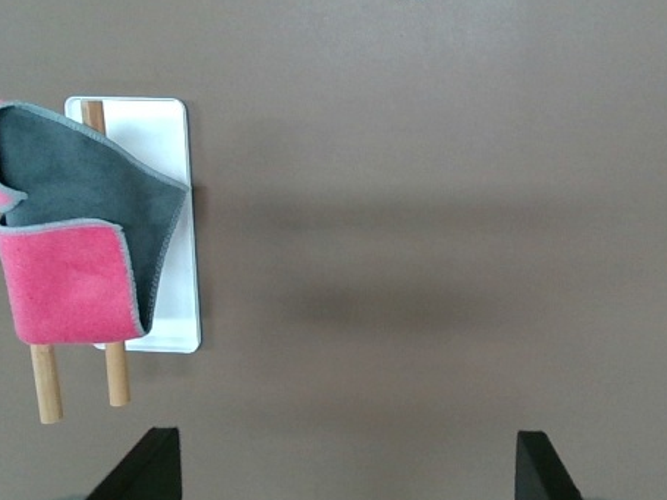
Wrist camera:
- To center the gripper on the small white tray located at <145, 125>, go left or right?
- left
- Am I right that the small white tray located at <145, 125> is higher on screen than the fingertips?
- yes
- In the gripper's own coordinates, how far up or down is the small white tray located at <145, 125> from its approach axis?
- 11.9 cm up
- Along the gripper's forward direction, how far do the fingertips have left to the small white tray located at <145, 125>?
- 34.9 cm
